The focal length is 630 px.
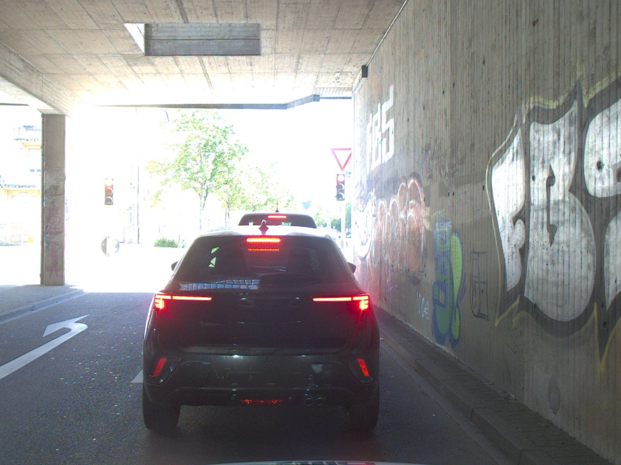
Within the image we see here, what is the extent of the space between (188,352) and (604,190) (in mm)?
2975

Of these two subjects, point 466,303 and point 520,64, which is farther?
point 466,303

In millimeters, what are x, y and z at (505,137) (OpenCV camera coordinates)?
(1831, -856, 5949)

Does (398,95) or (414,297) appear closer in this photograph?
(414,297)

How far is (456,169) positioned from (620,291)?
11.6 feet

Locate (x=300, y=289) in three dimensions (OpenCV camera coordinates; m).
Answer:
(-0.07, 0.37, 4.34)

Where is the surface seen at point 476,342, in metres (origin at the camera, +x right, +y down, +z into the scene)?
(1.75, 1.11, 6.69)

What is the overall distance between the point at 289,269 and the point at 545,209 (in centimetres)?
217

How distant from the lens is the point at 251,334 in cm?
420

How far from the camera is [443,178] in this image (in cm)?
793

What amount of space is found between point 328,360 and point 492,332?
2399 millimetres

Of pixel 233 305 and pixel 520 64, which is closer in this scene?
pixel 233 305

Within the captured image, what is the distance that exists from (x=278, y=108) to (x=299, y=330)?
13.9 meters

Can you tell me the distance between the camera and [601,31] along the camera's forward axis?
4256 mm

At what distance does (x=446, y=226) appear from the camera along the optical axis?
25.7ft

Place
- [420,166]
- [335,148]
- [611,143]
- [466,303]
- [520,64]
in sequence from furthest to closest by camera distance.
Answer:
[335,148], [420,166], [466,303], [520,64], [611,143]

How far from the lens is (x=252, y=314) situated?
4.24 meters

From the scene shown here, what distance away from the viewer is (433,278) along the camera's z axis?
842cm

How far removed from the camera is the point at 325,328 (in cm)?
440

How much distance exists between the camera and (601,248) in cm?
425

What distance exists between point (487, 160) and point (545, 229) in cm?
152

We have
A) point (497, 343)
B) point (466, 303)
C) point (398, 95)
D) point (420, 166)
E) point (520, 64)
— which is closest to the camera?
point (520, 64)

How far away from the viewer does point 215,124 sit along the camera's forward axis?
54.3m
